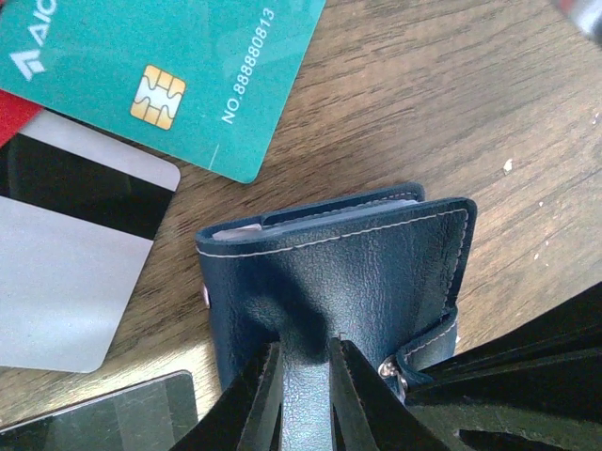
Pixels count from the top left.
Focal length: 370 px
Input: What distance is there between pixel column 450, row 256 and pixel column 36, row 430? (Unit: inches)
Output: 5 in
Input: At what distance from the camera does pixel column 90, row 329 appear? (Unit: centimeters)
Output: 9 cm
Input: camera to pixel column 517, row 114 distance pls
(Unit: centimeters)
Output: 14 cm
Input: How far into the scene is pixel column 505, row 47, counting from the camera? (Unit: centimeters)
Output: 13 cm
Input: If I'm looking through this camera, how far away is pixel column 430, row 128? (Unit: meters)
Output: 0.12 m
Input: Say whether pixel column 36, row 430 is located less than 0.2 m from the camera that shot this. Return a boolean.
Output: true
